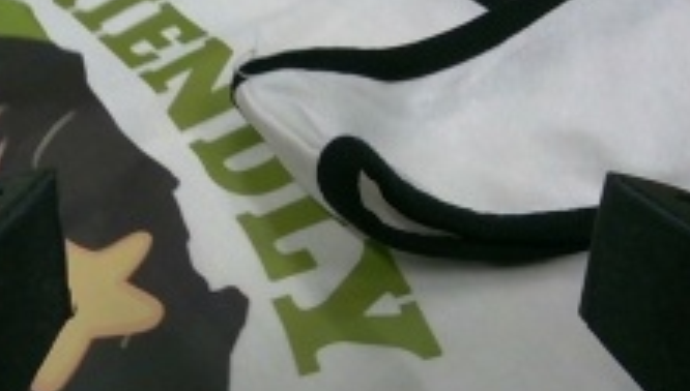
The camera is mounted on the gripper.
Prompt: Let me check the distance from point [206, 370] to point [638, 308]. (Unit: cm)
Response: 7.7 cm

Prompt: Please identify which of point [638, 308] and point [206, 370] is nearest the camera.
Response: point [638, 308]

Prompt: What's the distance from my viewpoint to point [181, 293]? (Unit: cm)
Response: 13.9 cm

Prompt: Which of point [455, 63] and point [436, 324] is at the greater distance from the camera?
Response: point [455, 63]

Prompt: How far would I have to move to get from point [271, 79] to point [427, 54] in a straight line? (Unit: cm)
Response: 4.1 cm

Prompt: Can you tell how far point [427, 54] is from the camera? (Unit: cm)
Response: 16.7 cm

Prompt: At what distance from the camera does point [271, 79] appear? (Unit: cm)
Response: 14.8 cm

